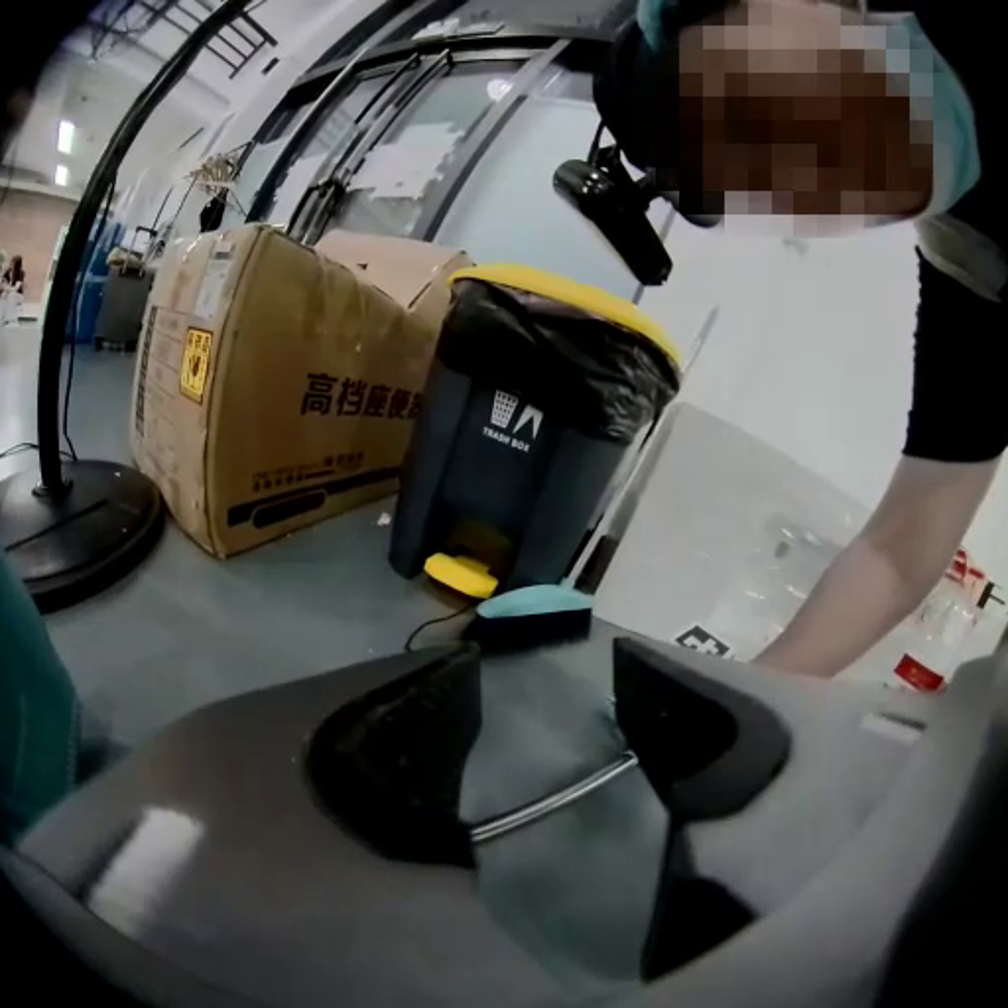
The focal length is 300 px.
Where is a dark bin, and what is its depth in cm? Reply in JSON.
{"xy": [550, 373], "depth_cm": 37.6}
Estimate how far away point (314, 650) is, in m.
0.305
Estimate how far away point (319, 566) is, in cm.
44.5
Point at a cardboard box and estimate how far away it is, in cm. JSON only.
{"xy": [292, 410], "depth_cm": 38.6}
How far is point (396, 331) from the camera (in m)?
0.532
